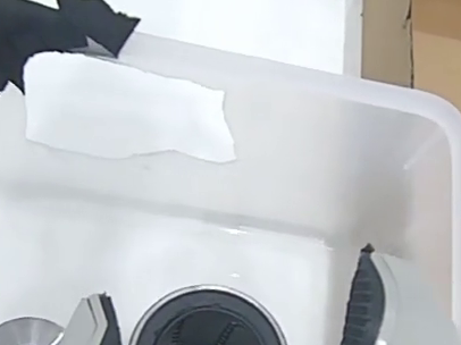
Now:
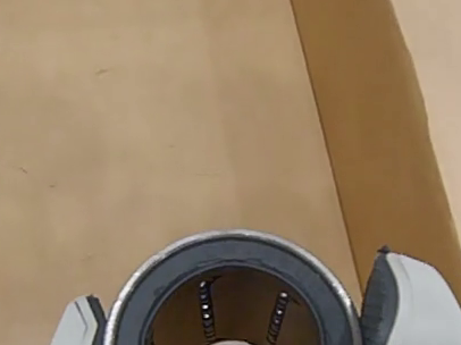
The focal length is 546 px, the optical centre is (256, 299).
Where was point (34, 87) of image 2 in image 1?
out of view
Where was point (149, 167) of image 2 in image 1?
out of view
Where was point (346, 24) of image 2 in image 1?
out of view
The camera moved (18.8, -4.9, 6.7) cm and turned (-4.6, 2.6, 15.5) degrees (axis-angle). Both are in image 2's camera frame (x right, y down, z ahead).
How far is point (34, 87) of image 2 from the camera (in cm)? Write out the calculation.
Same point in image 1: out of view, so can't triangulate
Depth by eye ≈ 23.0 cm
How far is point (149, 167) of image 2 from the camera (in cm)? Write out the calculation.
Same point in image 1: out of view, so can't triangulate
Depth by eye ≈ 22.9 cm
